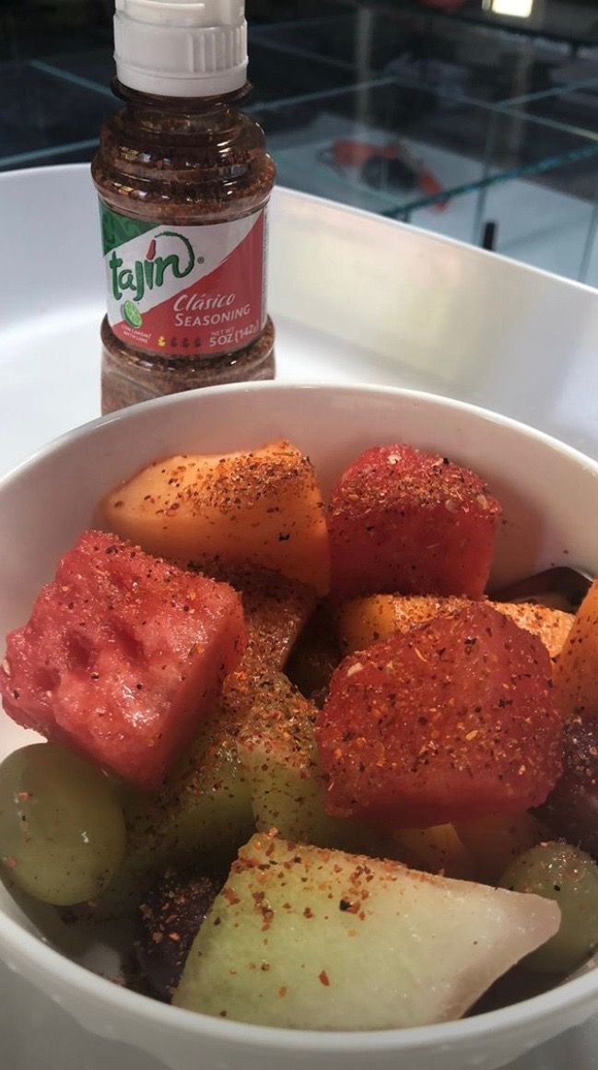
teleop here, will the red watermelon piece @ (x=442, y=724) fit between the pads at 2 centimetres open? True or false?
False
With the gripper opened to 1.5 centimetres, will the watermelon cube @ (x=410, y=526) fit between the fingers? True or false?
False
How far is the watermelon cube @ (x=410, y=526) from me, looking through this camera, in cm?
Roughly 24.3 centimetres
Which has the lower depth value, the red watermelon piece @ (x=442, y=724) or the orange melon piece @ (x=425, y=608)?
The red watermelon piece
